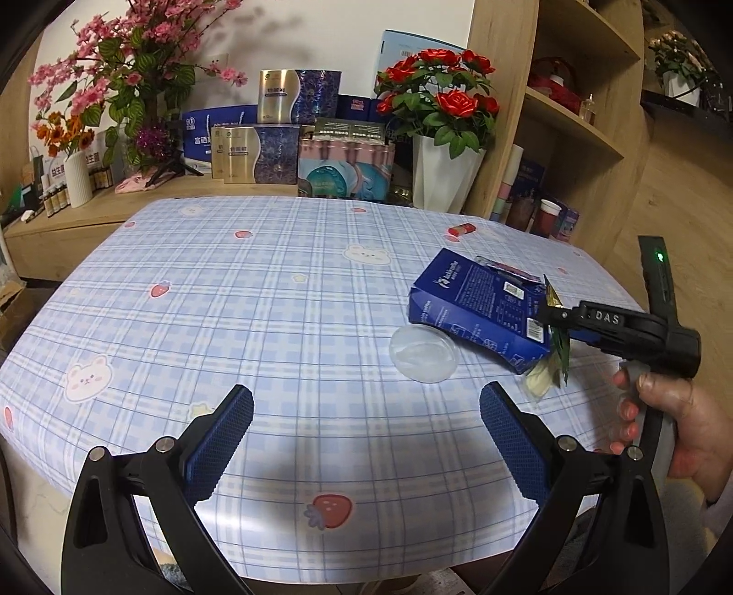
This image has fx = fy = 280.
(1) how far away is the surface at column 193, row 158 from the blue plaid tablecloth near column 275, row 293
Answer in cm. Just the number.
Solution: 76.2
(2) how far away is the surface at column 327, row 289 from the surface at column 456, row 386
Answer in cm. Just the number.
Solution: 17.4
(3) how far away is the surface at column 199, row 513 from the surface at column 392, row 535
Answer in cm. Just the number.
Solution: 12.5
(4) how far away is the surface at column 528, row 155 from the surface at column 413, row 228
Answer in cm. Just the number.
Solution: 71.2
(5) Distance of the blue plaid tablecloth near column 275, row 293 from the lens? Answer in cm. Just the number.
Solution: 29.9
